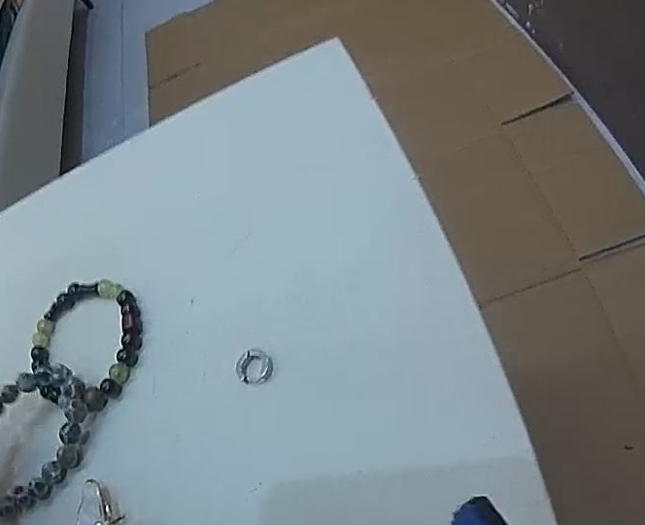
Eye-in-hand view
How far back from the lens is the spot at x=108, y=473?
approximately 21.5 cm
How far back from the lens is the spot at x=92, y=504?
approximately 20.4 cm
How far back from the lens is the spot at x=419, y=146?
approximately 85.9 cm
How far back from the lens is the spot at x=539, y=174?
approximately 76.9 cm
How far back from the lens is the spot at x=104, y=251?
approximately 28.2 cm
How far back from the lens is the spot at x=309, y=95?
approximately 29.2 cm
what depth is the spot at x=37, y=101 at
approximately 94.6 cm
